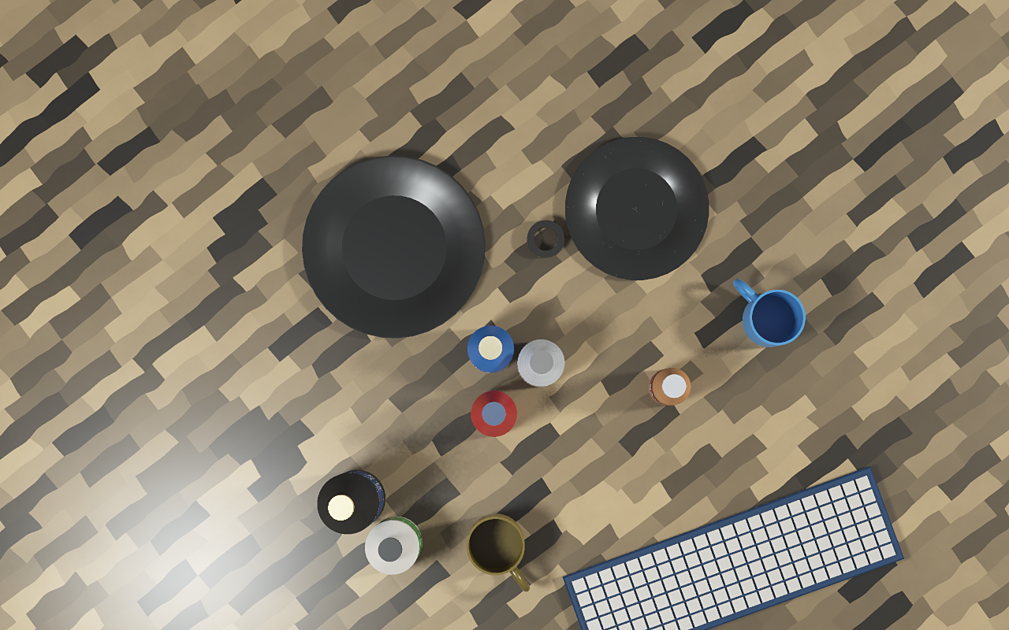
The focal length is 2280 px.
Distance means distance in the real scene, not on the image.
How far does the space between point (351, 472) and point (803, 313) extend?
2.027 feet

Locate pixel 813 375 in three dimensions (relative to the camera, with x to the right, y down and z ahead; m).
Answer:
(0.411, 0.080, 3.038)

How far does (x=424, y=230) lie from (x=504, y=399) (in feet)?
0.899

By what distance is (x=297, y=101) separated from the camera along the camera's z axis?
3053 mm

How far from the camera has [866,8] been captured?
10.035ft

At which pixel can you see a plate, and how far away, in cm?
(637, 208), 304.3 cm

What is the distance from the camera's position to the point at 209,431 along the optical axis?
303.5 centimetres

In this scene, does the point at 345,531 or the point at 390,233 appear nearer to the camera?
the point at 345,531

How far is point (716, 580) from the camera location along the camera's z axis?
3.009m

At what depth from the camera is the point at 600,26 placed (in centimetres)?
305.8

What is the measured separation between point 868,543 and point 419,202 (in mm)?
747

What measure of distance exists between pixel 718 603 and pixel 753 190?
21.75 inches

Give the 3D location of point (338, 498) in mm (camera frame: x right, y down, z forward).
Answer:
(-199, 221, 2730)

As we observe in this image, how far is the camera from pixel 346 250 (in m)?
3.041

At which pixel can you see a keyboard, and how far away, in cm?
(742, 561), 301.0 cm

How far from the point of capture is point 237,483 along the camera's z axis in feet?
9.946

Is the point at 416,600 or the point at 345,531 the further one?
the point at 416,600

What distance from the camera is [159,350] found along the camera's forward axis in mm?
3039
